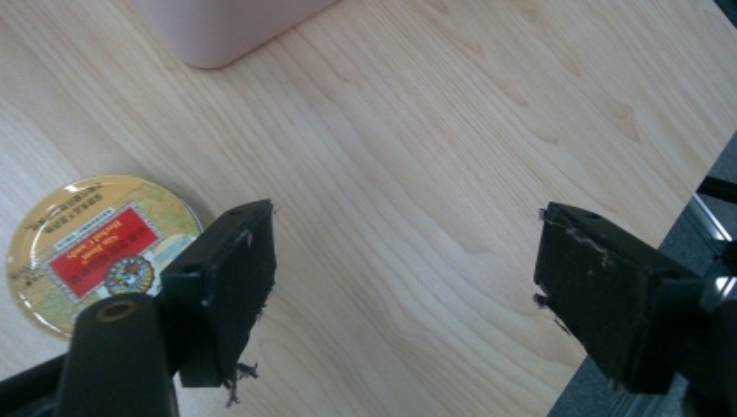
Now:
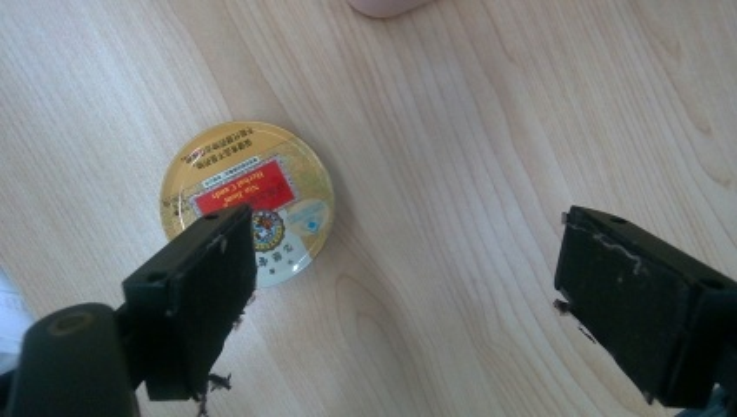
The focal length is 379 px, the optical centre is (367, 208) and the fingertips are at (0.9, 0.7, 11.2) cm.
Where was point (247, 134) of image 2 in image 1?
[96, 189]
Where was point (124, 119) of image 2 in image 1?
out of view
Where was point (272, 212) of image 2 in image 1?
[136, 257]
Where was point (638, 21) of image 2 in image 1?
[440, 32]
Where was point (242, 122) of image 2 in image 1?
[88, 179]
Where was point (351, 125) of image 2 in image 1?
[211, 165]
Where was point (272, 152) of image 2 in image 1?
[125, 200]
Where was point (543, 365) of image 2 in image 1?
[458, 342]
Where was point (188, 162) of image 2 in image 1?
[34, 229]
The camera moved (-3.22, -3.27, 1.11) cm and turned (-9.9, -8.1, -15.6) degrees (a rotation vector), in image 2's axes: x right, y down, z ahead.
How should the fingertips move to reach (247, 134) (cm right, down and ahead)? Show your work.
Same point in image 1: (96, 189)
Lens distortion: small
Corrected for the turn = (96, 189) rotated by (9.9, 8.1, 15.6) degrees = (184, 64)
Parallax in y = 64 - 134 = -70 px
Pixels from centre = 64 - 208 = -144 px
Depth = (focal length * move down - pixels from centre * move ahead) / parallax = (379 * (-3.27) - (-144) * 1.11) / (-70) = (-1239.33 - (-159.84)) / (-70) = -1079.49 / (-70) = 15.4 cm
Right of the camera = (x - centre x) * depth / focal length = (247 - 367) * 15.4 / 379 = -4.9 cm
Down from the camera = (y - centre y) * depth / focal length = (134 - 208) * 15.4 / 379 = -3.0 cm
Offset = (right, down, depth) - fingertips = (-4.9, -3.0, 15.4) - (0.9, 0.7, 11.2) = (-5.8, -3.7, 4.2) cm
Between the fingers? no
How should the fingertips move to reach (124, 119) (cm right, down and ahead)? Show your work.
Same point in image 1: out of view, so can't triangulate
Depth ≈ 16.8 cm
Right of the camera = (x - centre x) * depth / focal length = (124 - 367) * 16.8 / 379 = -10.8 cm
Down from the camera = (y - centre y) * depth / focal length = (119 - 208) * 16.8 / 379 = -3.9 cm
Offset = (right, down, depth) - fingertips = (-10.8, -3.9, 16.8) - (0.9, 0.7, 11.2) = (-11.7, -4.6, 5.6) cm
Between the fingers? no
